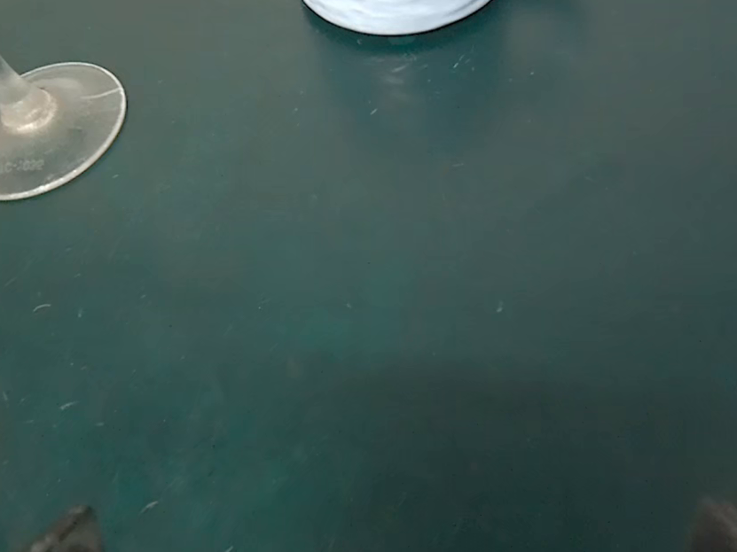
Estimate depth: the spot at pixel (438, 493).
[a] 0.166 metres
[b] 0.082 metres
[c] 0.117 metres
a

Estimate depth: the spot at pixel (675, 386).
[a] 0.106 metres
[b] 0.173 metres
b

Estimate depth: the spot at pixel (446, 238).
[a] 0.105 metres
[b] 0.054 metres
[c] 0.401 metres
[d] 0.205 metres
d

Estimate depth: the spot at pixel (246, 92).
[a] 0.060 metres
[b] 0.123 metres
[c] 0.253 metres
c

